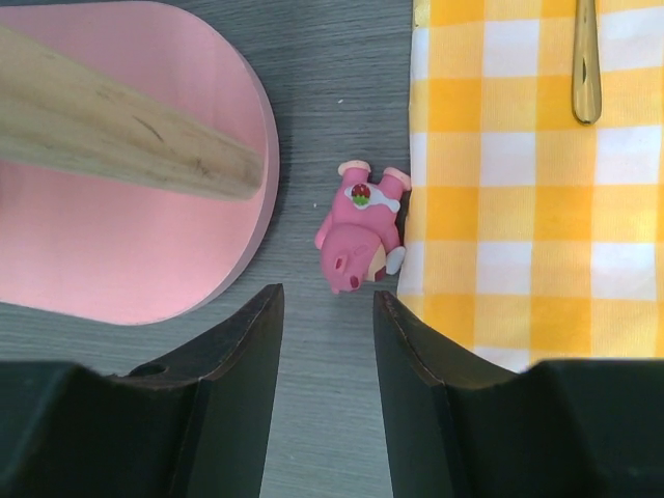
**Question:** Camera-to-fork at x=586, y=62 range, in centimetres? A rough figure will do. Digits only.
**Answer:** 18

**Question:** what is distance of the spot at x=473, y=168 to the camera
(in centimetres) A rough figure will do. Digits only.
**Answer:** 20

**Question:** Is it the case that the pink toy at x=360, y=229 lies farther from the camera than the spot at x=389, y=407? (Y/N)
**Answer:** Y

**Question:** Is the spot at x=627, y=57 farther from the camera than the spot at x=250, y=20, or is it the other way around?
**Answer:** spot at x=250, y=20

